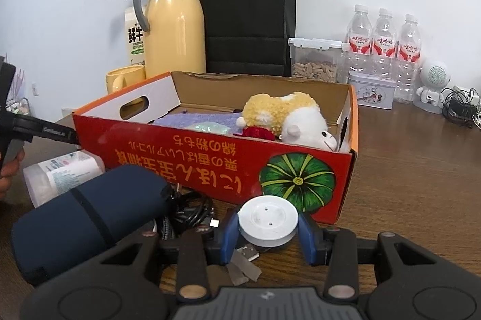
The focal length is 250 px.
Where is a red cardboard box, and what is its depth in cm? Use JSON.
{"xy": [231, 168], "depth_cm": 20.4}
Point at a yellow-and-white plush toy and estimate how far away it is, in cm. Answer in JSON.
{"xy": [293, 117], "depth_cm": 29.4}
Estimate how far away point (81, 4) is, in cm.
70.7
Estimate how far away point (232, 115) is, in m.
0.400
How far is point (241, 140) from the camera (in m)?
0.187
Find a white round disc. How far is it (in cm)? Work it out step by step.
Position in the image: (268, 218)
Endpoints: (239, 221), (297, 221)
Size in the image = 297 - 239 = 58 px
True size ~ 2.8 cm
Distance from the camera = focal length * true size / size in the image = 250 * 2.8 / 58 = 12.1 cm
